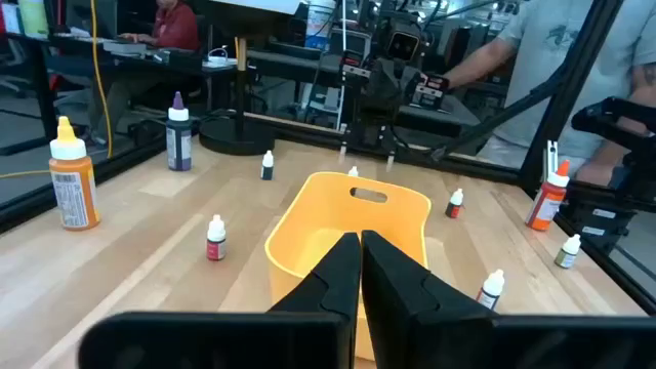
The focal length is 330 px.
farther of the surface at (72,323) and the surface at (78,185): The surface at (78,185)
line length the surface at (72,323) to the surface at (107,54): 203.1 cm
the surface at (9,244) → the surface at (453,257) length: 48.5 cm
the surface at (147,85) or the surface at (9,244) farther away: The surface at (147,85)
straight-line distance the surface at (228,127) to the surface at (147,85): 179.4 cm
